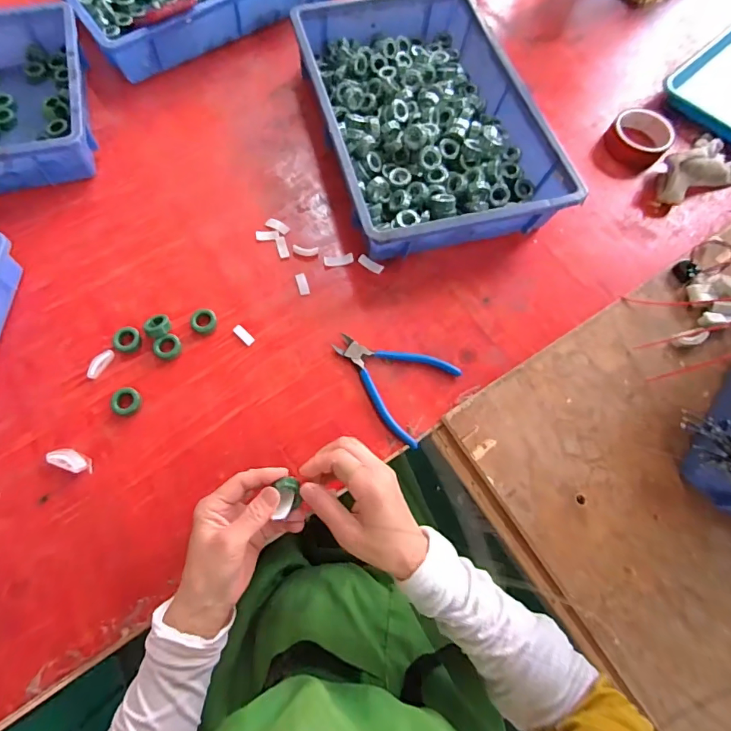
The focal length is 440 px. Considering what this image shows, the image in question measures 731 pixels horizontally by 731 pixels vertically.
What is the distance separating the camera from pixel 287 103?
2.141 feet

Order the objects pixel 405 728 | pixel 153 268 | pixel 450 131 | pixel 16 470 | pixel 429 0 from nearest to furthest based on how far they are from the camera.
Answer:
pixel 405 728 < pixel 16 470 < pixel 153 268 < pixel 450 131 < pixel 429 0

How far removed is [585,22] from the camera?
0.800 m

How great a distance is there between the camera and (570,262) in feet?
2.023

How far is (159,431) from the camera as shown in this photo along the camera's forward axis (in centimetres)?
47.8

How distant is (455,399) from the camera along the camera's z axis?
536 millimetres

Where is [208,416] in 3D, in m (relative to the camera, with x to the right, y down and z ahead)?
(-0.181, 0.055, 0.492)

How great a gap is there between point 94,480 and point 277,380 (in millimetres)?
221

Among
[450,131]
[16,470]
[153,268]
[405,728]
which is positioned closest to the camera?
[405,728]

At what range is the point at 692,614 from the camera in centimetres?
48.8

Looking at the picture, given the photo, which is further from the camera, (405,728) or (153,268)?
(153,268)

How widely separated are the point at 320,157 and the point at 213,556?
547mm

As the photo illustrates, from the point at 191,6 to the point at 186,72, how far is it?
97 millimetres

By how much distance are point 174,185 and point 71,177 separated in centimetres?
13.8

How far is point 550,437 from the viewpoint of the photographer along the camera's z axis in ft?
1.712

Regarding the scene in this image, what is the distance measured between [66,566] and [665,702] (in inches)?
23.11

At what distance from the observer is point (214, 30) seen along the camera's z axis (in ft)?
2.115

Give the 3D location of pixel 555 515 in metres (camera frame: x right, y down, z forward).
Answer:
(0.198, 0.155, 0.497)

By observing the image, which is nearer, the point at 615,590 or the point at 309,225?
the point at 615,590

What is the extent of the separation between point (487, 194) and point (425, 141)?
10.8 cm

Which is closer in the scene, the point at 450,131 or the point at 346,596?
the point at 346,596

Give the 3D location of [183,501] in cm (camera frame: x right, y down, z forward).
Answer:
(-19.5, 14.1, 46.2)

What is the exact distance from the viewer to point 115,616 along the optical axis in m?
0.426
